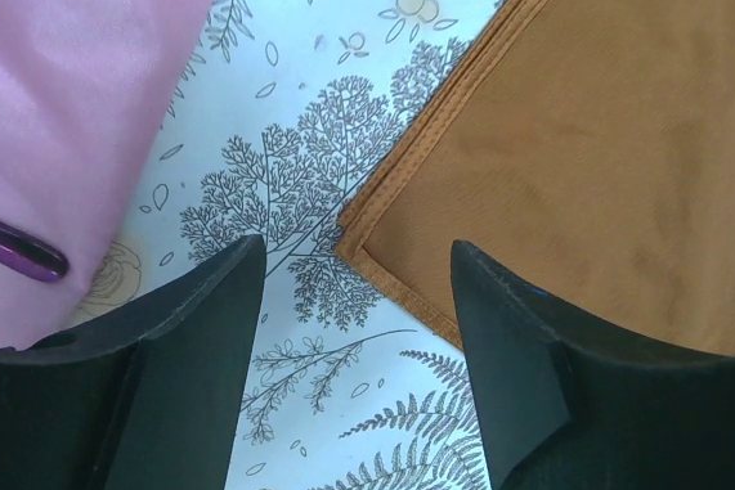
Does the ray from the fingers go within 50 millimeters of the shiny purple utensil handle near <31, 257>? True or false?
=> false
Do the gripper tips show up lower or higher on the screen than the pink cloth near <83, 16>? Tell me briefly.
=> In the photo, the gripper tips appear lower than the pink cloth near <83, 16>.
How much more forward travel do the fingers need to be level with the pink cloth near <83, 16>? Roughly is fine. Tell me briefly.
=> Around 32 millimeters to go.
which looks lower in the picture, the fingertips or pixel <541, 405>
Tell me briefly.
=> In the picture, pixel <541, 405> appears lower than the fingertips.
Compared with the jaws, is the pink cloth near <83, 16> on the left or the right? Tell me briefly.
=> Confirmed: left.
